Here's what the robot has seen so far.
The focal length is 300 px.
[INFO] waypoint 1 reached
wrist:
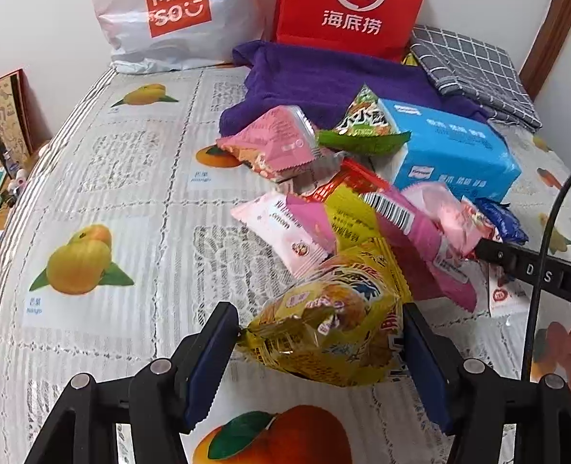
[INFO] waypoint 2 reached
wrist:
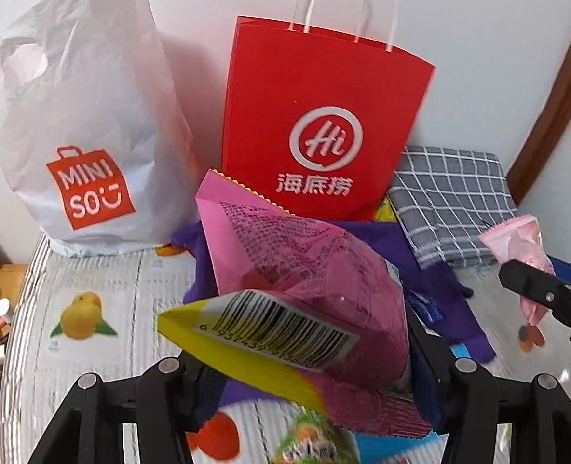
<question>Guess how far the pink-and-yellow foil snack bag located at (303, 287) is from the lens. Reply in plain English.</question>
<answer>The camera is 73 millimeters from the pink-and-yellow foil snack bag located at (303, 287).</answer>
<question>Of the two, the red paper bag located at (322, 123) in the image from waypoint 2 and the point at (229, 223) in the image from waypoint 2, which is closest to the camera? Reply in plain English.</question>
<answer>The point at (229, 223) in the image from waypoint 2 is closer.</answer>
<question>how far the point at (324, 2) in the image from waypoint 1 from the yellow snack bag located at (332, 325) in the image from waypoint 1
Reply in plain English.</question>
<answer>Around 461 millimeters.</answer>
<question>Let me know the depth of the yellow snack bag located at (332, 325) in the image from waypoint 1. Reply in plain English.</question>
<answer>Depth: 85 millimeters.</answer>
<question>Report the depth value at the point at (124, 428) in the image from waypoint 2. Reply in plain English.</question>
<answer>About 203 millimeters.</answer>
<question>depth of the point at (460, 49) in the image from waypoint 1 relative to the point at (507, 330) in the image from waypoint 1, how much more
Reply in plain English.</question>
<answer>I'd say 292 millimeters.</answer>
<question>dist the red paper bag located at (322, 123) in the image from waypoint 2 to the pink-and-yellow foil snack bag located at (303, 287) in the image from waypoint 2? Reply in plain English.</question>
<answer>It's about 269 millimeters.</answer>
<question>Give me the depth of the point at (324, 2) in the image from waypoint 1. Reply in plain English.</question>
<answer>350 millimeters from the camera.</answer>
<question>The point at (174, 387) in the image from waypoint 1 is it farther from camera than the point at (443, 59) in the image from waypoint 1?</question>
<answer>no</answer>
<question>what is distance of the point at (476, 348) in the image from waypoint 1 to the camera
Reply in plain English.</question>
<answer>Looks like 171 millimeters.</answer>
